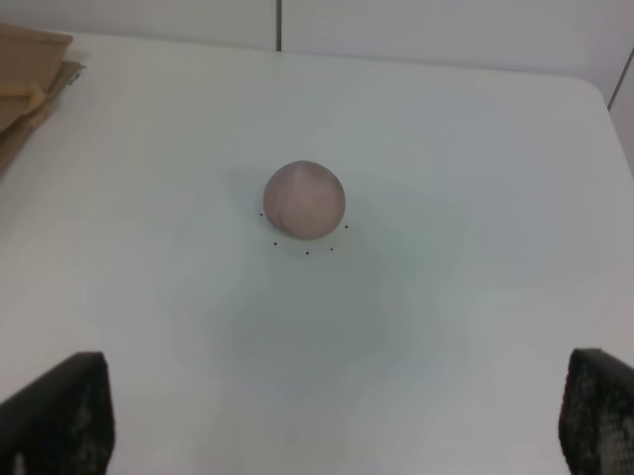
| nearer the camera, point (60, 263) or point (149, 43) | Point (60, 263) |
| point (306, 335) depth | 45.4 cm |
| camera-nearest of point (314, 117) and point (8, 186) | Point (8, 186) |
| range point (60, 263) to point (149, 43) | 34.7 cm |
